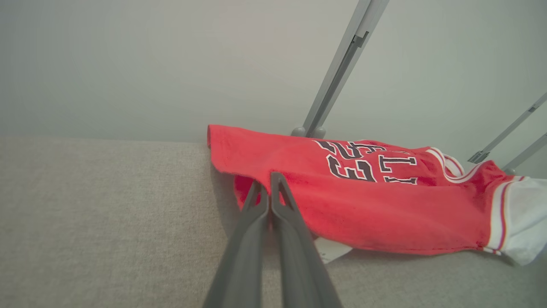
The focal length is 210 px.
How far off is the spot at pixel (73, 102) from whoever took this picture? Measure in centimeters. Close to 35.0 cm.
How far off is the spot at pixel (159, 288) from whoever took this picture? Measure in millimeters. The camera is 125 mm from the spot at pixel (159, 288).
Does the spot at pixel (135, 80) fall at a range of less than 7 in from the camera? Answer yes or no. no
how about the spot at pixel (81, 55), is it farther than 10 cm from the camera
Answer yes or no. yes
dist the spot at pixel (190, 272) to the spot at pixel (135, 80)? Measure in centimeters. Roughly 35.2 cm in a straight line.
